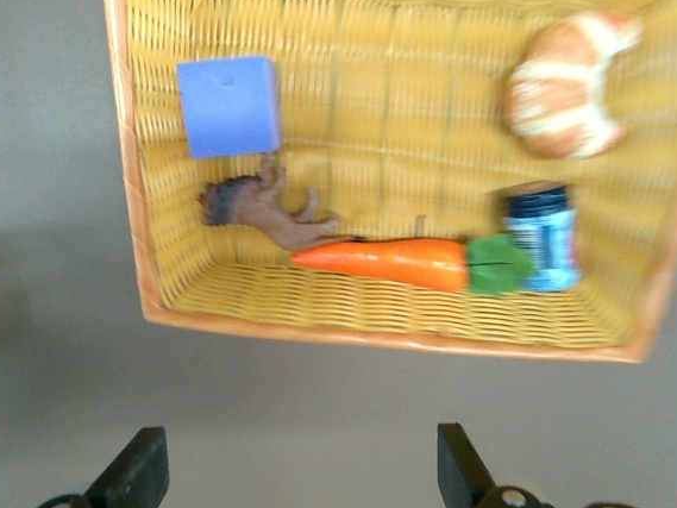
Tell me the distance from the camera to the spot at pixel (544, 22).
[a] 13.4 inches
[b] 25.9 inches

a

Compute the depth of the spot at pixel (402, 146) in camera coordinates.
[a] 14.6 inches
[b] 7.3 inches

a

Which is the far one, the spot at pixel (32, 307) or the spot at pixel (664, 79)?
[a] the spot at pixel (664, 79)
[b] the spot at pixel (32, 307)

b

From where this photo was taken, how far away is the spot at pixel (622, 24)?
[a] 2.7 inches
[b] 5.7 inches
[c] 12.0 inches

c

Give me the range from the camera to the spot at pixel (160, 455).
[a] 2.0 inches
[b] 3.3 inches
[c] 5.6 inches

c

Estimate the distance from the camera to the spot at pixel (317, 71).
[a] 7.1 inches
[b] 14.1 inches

b

